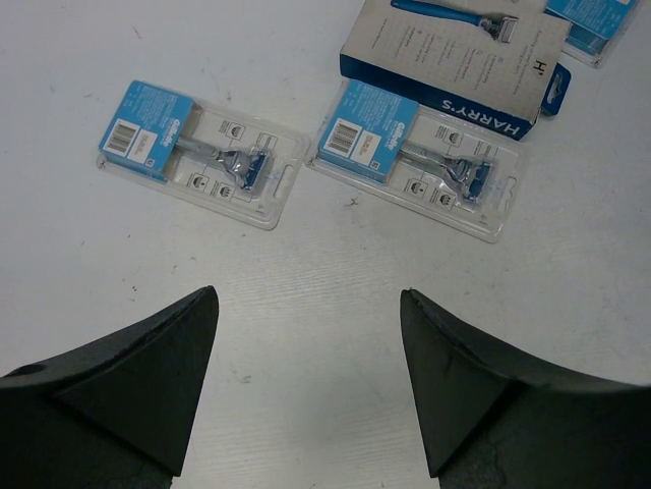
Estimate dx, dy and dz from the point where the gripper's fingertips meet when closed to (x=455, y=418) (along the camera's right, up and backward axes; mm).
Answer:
(35, -21, 61)

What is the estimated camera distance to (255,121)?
39.5 cm

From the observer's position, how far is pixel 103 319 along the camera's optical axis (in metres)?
0.364

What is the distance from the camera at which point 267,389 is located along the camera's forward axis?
0.346 metres

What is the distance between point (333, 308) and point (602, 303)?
9.30 inches

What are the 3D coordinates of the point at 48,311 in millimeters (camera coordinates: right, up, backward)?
(-256, -58, -368)

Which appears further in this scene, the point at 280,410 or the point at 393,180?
the point at 393,180

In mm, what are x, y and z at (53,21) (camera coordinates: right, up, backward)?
(-295, 248, -432)

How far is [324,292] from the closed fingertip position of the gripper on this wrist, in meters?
0.211

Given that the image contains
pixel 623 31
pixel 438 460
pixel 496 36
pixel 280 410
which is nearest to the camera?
pixel 438 460

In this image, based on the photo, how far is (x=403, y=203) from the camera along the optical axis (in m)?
0.370

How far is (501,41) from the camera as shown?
363 mm

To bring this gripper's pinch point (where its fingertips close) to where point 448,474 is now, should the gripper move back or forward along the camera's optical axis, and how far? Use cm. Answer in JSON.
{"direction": "back", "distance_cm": 5.5}

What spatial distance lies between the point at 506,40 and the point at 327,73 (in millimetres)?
169

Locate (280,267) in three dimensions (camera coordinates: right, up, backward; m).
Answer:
(-0.039, -0.017, -0.366)

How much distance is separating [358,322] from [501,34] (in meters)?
0.295

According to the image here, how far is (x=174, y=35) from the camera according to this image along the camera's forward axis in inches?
16.57

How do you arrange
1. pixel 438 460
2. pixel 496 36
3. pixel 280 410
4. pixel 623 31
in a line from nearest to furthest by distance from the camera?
pixel 438 460
pixel 280 410
pixel 496 36
pixel 623 31

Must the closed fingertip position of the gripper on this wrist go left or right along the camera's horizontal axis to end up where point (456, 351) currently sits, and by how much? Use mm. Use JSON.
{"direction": "right", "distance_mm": 34}

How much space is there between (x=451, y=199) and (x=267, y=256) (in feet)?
0.582

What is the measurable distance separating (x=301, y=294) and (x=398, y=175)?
14.2cm

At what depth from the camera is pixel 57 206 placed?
0.389 m

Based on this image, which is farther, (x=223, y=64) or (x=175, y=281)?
(x=223, y=64)

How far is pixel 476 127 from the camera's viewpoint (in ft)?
1.247

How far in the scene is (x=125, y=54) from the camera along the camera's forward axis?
419 mm

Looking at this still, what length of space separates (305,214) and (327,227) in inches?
0.94

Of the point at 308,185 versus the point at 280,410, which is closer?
the point at 280,410
